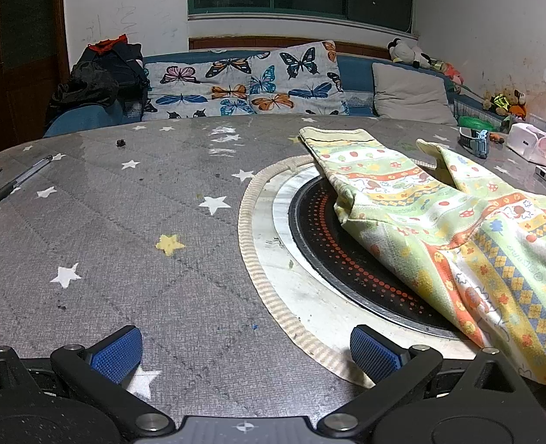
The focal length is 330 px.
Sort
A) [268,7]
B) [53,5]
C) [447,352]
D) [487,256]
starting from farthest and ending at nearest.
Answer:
[268,7]
[53,5]
[487,256]
[447,352]

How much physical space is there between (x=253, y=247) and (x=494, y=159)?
1.548 feet

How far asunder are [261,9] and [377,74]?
1.162 metres

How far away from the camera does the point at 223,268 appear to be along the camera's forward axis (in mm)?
199

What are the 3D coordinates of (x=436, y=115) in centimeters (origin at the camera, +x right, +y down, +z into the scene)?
(109.9, -72.6, 190.1)

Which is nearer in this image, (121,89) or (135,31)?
(121,89)

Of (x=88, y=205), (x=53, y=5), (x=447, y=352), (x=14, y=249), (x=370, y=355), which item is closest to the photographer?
(x=370, y=355)

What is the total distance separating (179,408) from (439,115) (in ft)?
7.502

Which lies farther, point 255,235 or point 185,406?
point 255,235

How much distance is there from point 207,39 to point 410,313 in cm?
227.9

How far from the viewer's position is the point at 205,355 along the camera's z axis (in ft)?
0.474

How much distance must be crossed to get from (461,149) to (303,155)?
291 mm

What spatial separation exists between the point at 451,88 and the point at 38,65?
2.911m

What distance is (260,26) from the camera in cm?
219.5

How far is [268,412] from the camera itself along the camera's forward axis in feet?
0.397

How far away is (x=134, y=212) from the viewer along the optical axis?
0.251 m

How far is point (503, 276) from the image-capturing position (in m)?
0.153

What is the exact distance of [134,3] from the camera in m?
1.514

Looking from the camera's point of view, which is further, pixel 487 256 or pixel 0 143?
pixel 0 143

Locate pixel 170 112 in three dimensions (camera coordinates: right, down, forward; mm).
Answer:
(-522, -576, 1561)

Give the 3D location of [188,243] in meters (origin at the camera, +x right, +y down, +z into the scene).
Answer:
(-0.058, 0.014, 0.218)

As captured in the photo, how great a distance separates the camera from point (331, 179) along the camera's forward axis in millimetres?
291

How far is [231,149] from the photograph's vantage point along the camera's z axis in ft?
1.228
